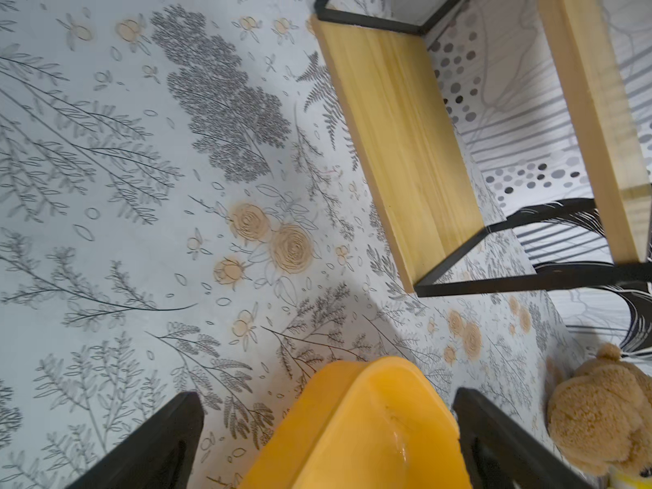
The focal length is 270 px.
From the lens, the spot at (222, 165) is about 206 mm away.
The spot at (569, 435) lies at a distance from the spot at (351, 274) of about 439 mm.
The distance of the spot at (29, 175) from the spot at (195, 433) is about 156 mm.
The actual distance between the spot at (222, 165) and the spot at (255, 470) is close to 193 mm.
Between the spot at (195, 433) and the spot at (351, 274), the one that comes first in depth is the spot at (195, 433).
Looking through the camera, the spot at (509, 38) is about 357 mm away.
The camera sees the spot at (569, 435) at a depth of 411 mm.
From the viewpoint of this photo, the spot at (29, 175) is 144 mm away.
